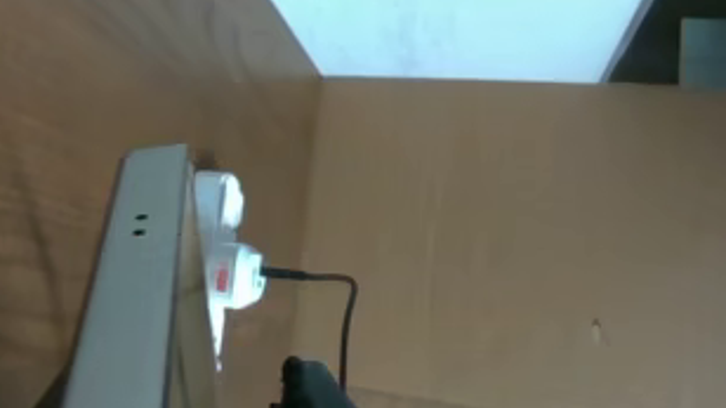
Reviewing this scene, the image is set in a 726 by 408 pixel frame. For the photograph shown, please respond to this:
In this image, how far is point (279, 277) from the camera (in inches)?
36.32

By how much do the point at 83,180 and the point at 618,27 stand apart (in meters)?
0.62

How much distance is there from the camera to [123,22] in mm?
474

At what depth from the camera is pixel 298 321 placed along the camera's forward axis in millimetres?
1041

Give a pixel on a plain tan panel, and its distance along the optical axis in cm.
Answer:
[642,248], 99.7 cm

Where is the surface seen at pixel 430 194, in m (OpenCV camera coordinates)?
(0.082, -0.014, 1.043)

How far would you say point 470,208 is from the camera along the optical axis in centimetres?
103.3

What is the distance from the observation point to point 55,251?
419mm

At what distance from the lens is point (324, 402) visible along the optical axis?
0.272 ft

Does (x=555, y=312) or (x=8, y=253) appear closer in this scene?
(x=8, y=253)

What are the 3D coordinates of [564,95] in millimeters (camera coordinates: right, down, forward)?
(251, -142, 1035)

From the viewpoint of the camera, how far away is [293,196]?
1.00 metres

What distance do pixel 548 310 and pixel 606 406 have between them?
12.3 centimetres

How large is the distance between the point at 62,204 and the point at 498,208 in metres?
0.69

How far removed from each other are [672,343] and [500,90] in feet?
1.18

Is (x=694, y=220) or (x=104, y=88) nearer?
(x=104, y=88)

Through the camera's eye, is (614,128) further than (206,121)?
Yes

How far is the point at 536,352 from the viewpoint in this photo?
3.280 ft
